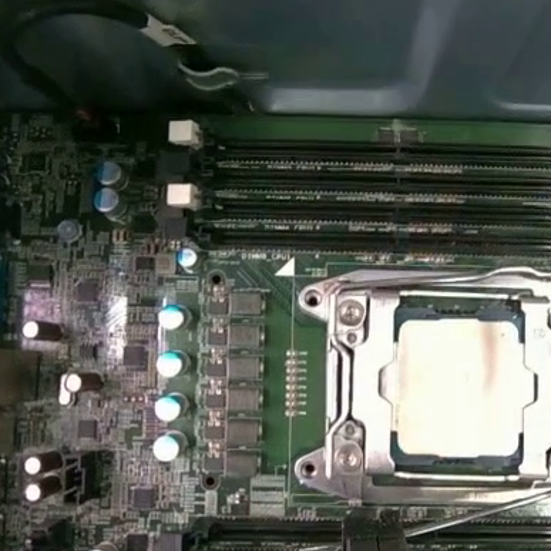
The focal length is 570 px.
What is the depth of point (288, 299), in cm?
18.7
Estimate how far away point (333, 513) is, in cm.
18.3
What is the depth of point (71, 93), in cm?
17.6
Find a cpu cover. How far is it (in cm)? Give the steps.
Pixel: (363, 387)
Opposite edges: (452, 272), (452, 504)
Size in pixels = 504 - 272 = 232 px
Real size ≈ 7.5 cm
Distance from the camera = focal length × real size / size in pixels = 570 × 7.5 / 232 = 18.4 cm
